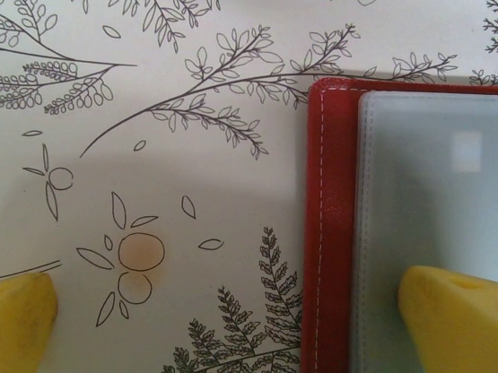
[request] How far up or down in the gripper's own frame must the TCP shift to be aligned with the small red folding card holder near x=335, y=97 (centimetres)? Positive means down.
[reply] -4.5
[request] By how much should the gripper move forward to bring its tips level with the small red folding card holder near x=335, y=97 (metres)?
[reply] 0.025
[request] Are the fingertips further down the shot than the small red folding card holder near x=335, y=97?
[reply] yes
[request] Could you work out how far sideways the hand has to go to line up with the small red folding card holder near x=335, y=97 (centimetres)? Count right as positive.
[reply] 3.0
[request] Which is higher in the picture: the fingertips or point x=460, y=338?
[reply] the fingertips
